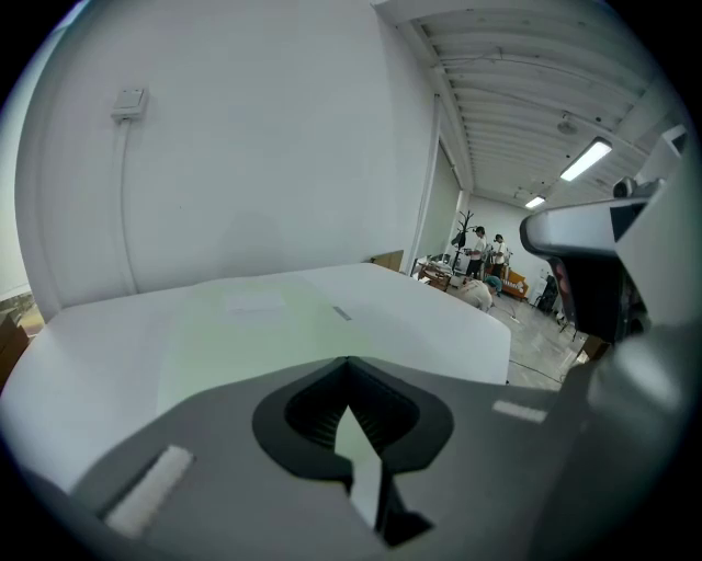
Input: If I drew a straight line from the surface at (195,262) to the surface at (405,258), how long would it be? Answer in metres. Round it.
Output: Just about 1.6 metres.
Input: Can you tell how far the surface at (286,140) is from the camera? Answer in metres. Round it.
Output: It's about 0.4 metres away.
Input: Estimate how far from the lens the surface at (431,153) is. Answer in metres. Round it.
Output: Roughly 1.3 metres.
